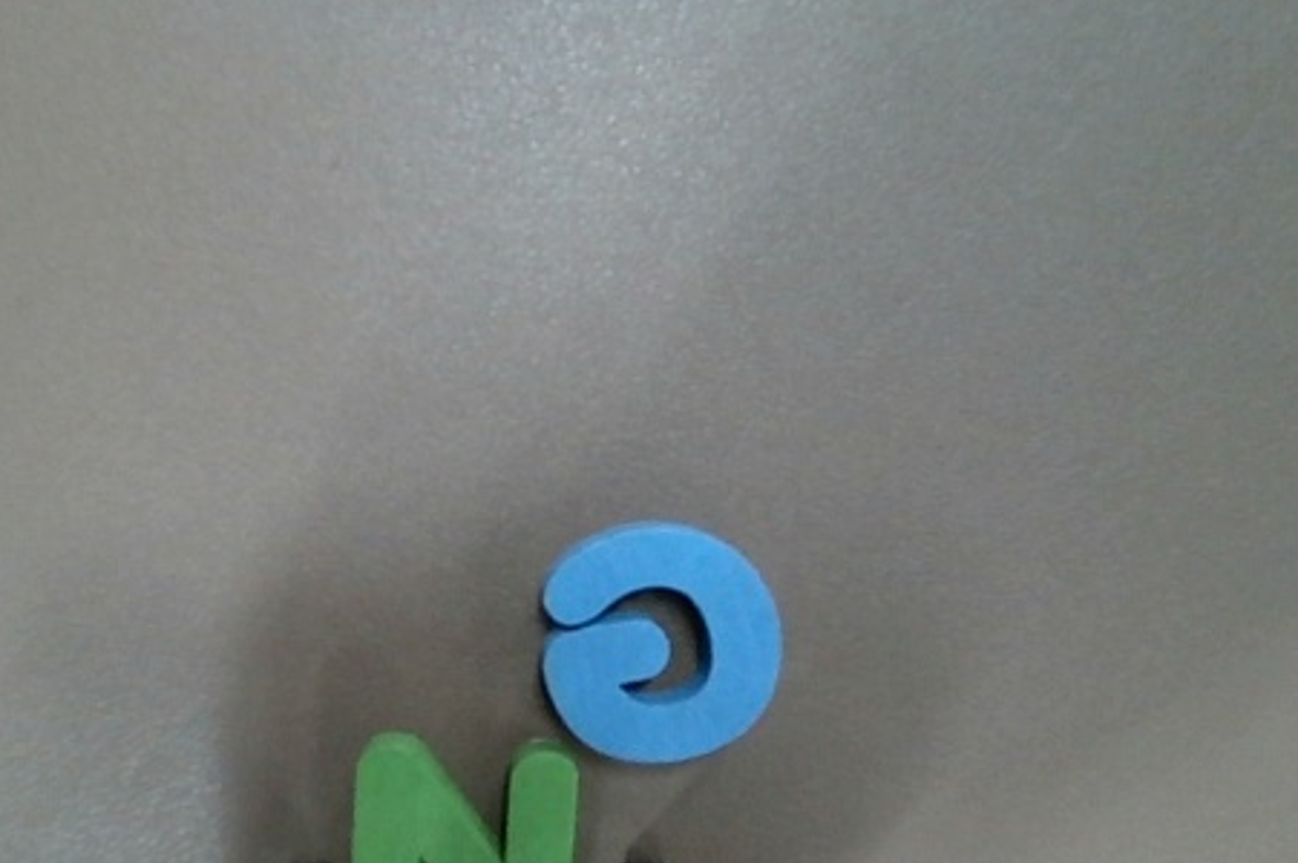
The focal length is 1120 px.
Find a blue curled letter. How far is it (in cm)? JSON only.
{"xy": [605, 654], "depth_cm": 14.3}
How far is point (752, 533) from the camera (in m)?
0.149
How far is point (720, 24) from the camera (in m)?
0.144
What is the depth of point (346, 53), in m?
0.145
